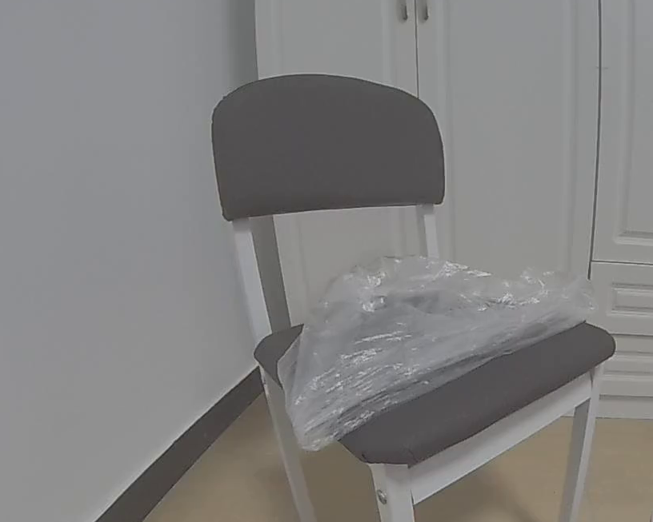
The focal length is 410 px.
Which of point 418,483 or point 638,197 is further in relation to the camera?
point 638,197

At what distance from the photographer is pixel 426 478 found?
1.084ft

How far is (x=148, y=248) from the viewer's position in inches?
40.70

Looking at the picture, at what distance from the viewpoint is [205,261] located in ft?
4.012

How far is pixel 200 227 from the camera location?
1.213 m

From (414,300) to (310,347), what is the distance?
14.8 cm

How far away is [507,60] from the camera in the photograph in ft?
2.787

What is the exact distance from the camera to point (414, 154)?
712mm

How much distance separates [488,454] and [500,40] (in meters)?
0.866

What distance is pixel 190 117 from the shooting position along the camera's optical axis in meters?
1.193

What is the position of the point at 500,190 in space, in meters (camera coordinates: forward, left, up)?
(0.906, -0.380, 0.175)

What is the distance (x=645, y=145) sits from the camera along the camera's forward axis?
755 mm

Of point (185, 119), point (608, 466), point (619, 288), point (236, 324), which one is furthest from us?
point (236, 324)

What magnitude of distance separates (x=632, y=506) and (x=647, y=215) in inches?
26.03

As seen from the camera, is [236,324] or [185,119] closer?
[185,119]

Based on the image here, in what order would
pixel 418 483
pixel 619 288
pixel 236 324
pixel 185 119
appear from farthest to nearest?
pixel 236 324 → pixel 185 119 → pixel 619 288 → pixel 418 483

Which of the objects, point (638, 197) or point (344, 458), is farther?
point (344, 458)

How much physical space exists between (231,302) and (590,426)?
1.079m

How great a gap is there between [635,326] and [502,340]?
2.291 ft

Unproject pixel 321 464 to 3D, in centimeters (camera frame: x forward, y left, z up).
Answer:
(95.1, 3.2, -48.8)

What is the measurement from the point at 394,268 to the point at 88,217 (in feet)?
2.233

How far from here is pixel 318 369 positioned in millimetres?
369

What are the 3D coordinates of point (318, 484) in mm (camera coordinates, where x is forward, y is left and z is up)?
(873, 39, -500)
